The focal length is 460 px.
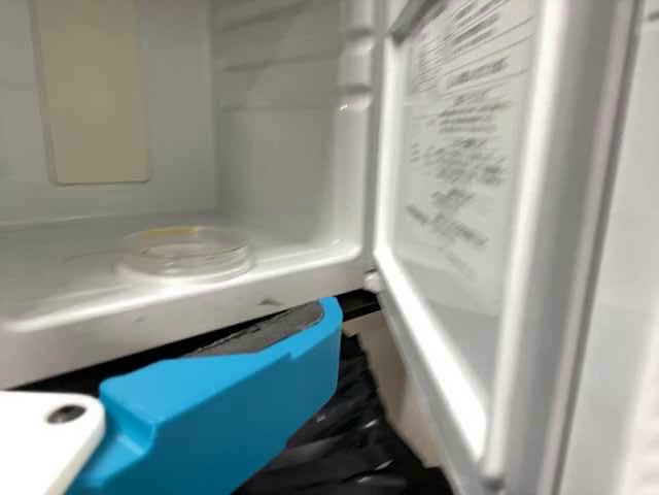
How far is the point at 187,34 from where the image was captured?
510mm

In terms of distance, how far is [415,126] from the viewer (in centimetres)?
30.8

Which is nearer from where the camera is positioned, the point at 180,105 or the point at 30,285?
the point at 30,285

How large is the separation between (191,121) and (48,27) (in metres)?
0.156

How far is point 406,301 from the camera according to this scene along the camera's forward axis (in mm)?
297

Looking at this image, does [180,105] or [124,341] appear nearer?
[124,341]

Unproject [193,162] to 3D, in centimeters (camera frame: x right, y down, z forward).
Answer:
(-16.0, -9.9, 54.4)

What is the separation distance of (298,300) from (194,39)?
331 mm

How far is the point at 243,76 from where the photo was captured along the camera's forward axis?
494 mm

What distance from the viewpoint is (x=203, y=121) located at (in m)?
0.541

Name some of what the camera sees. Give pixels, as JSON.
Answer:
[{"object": "dish", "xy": [187, 257]}, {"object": "door", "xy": [443, 320]}]

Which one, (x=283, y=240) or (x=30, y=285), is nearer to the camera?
(x=30, y=285)

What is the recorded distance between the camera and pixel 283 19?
0.434m

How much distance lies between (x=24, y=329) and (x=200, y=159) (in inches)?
12.99

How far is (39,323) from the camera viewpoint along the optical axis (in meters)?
0.259

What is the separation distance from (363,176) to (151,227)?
0.747 ft

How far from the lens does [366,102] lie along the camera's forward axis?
38.0 centimetres

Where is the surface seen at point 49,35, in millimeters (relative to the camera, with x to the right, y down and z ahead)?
(-265, -200, 440)
